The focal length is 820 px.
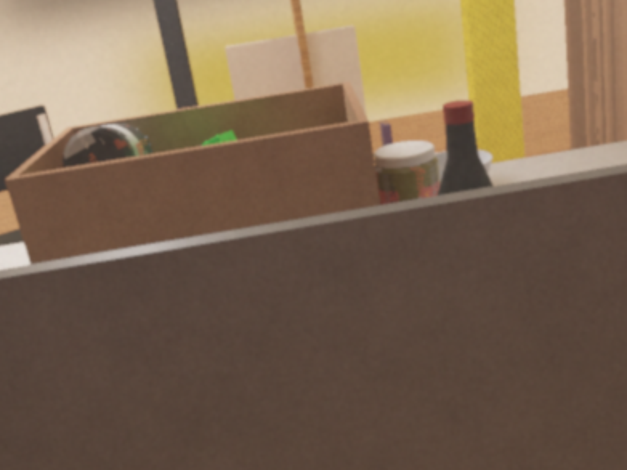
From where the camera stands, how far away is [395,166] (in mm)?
1043

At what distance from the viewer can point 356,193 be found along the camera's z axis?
0.864 meters

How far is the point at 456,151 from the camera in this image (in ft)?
2.635

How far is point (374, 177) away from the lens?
85.9 centimetres

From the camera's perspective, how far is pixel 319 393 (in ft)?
2.178

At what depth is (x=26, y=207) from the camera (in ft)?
2.812

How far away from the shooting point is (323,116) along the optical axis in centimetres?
108.8
